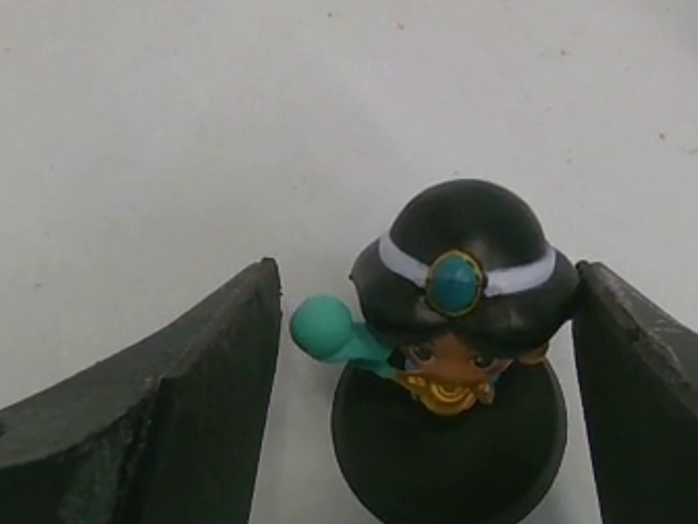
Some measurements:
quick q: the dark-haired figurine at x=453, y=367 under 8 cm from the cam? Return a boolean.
False
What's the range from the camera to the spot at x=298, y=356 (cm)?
Around 17.4 cm.
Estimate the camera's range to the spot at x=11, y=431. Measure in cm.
Around 8.0 cm.
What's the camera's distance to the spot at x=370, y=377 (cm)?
Around 15.6 cm.
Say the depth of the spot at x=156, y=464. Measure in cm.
Around 8.9 cm.
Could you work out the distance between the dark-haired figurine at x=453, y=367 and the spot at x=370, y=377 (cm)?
Around 3.4 cm.
